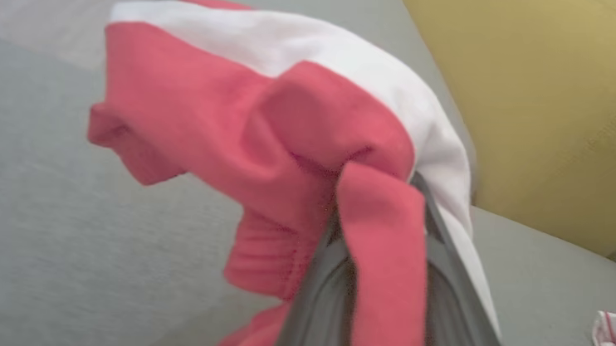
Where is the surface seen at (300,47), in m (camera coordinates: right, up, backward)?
(-0.002, 0.030, -0.098)

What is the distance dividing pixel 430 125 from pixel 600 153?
23.54 inches

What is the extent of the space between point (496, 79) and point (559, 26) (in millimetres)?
148

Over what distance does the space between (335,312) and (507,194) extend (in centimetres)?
67.0

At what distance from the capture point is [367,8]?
82.9 centimetres

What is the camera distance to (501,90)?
0.720 metres

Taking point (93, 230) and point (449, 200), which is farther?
point (93, 230)

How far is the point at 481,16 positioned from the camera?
2.838 feet

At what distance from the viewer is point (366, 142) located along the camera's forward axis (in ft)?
0.256

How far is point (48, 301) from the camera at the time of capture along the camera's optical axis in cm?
21.1

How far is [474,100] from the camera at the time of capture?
0.786 metres

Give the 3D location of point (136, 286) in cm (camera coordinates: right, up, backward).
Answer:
(-8.7, -5.9, -23.2)

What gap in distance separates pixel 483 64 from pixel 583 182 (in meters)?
0.340

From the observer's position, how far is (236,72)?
0.098 meters

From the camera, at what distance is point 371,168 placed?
0.260 feet

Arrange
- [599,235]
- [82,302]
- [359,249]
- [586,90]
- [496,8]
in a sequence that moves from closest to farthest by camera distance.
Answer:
[359,249] → [82,302] → [586,90] → [599,235] → [496,8]

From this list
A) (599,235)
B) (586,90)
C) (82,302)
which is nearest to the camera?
(82,302)

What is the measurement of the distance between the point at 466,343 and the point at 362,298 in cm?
1.8

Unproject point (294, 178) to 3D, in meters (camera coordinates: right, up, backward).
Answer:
(-0.003, -0.001, -0.088)

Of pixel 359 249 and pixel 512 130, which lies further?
pixel 512 130

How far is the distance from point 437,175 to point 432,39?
3.423 feet

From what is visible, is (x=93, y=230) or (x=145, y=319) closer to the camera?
(x=145, y=319)

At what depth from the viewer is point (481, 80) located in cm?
78.6
